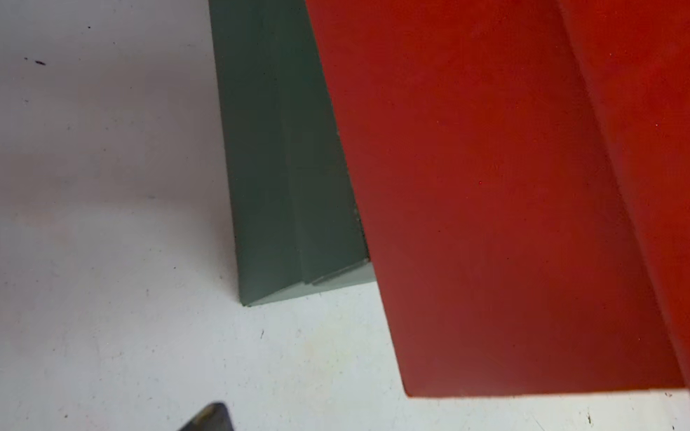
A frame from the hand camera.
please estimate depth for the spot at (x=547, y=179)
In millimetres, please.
82
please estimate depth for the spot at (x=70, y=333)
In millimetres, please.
216
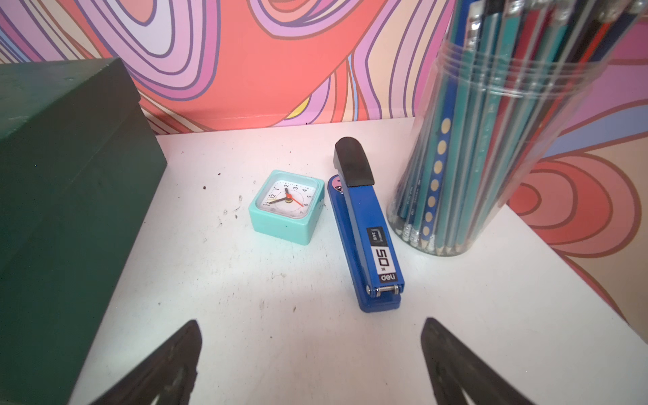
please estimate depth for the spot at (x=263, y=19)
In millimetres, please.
318
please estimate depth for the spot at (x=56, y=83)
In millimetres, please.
169
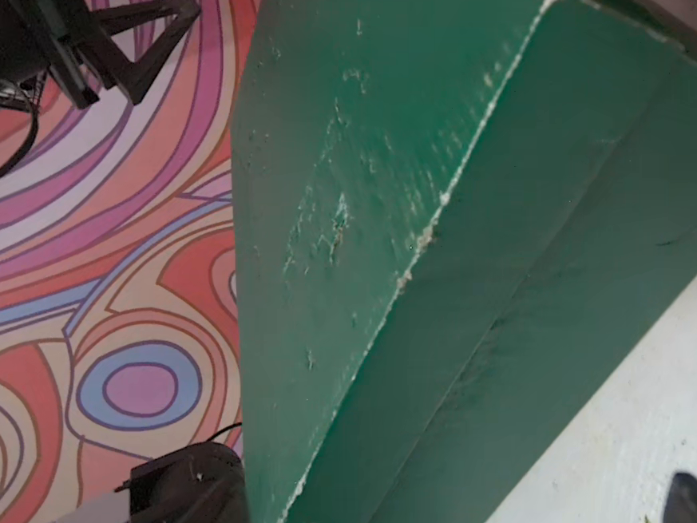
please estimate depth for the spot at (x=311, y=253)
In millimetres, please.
217
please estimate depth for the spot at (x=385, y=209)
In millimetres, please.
159
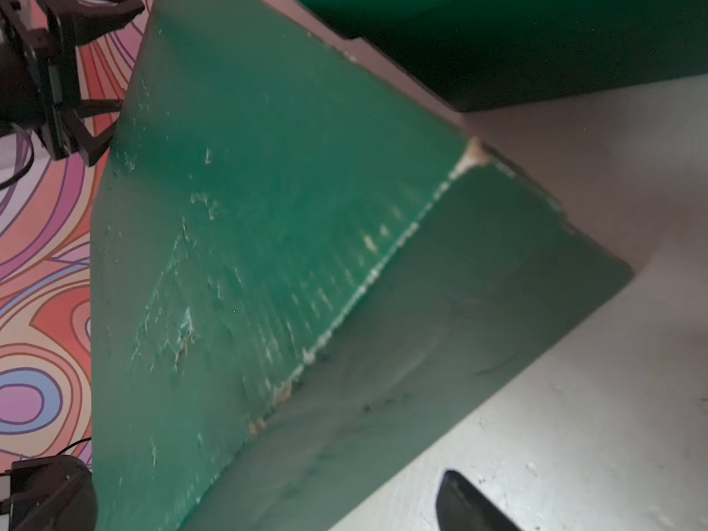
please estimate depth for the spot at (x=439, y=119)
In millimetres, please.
67
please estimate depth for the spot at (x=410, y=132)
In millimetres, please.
69
